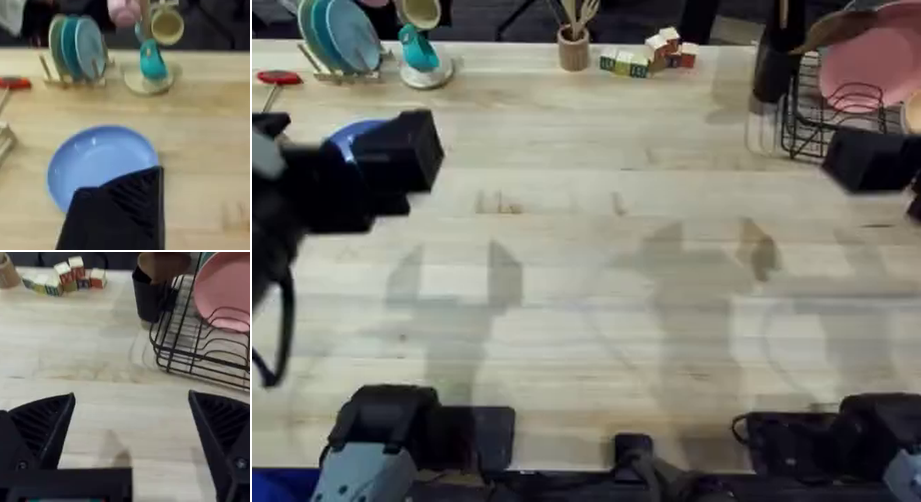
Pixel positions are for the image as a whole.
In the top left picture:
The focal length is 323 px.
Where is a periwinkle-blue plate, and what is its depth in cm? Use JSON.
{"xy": [98, 158], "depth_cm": 54.8}
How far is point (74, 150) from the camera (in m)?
0.551
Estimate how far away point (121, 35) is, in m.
2.192
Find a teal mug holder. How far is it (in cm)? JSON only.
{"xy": [151, 59], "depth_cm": 58.1}
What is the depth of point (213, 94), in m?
0.637
